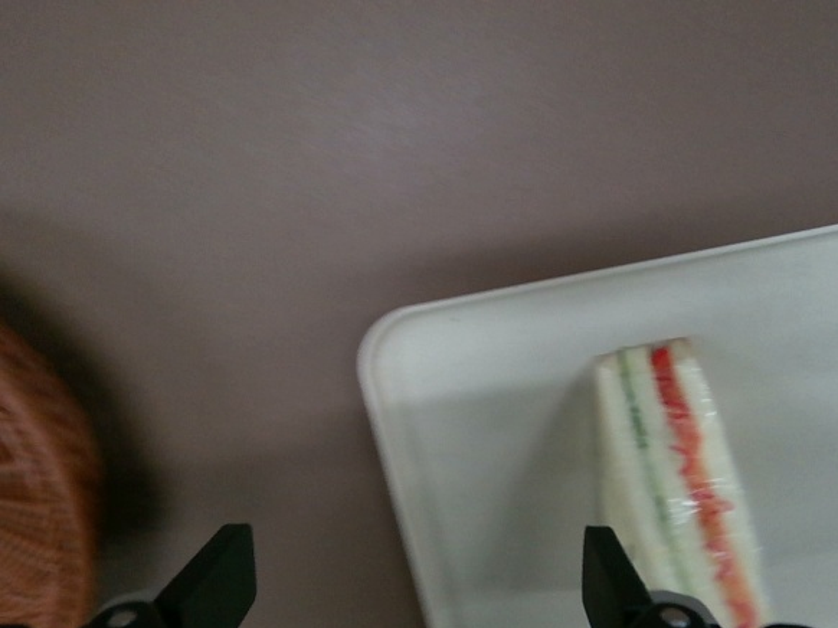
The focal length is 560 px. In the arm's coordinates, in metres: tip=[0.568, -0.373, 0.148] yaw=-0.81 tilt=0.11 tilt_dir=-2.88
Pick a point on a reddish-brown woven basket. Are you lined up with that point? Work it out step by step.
Reddish-brown woven basket: at (49, 460)
Going straight down, the gripper lands at: (454, 381)
Offset right in the image ~ -0.186 m
Offset up in the image ~ -0.020 m
Image right, in the arm's axes = (cos(yaw), sin(yaw)) = (cos(-0.81), sin(-0.81)) = (0.689, -0.724)
Image up, in the arm's axes = (-sin(yaw), cos(yaw)) = (0.724, 0.689)
Move = offset right * image right + offset up * image up = -0.186 * (0.689, -0.724) + (-0.020) * (0.724, 0.689) = (-0.143, 0.121) m
New position = tip + move = (0.568, -0.373) + (-0.143, 0.121) = (0.425, -0.252) m
Length of the move = sqrt((-0.143)**2 + 0.121**2) = 0.187 m
Lined up (within 0.02 m)? 0.187 >= 0.02, so no
